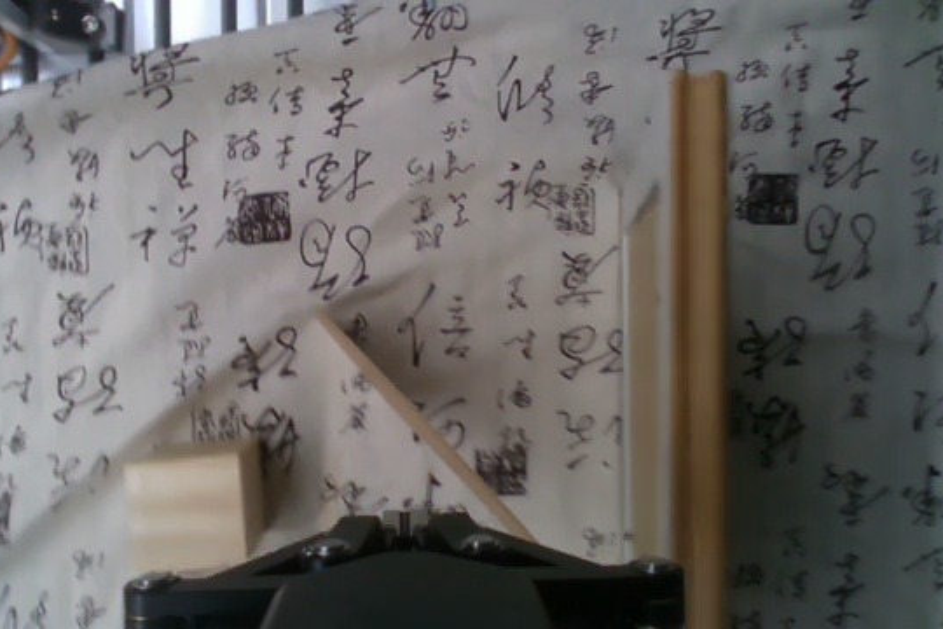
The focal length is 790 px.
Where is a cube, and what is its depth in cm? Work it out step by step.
Position in the image: (194, 483)
Endpoints: (130, 512), (261, 501)
Size in the image = sqrt((261 - 130)^2 + (512 - 501)^2) = 131 px
True size: about 6.8 cm
Depth = focal length * true size / size in the image = 790 * 6.8 / 131 = 41.0 cm
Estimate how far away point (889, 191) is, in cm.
47.4
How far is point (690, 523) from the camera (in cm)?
22.8
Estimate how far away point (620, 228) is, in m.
0.47
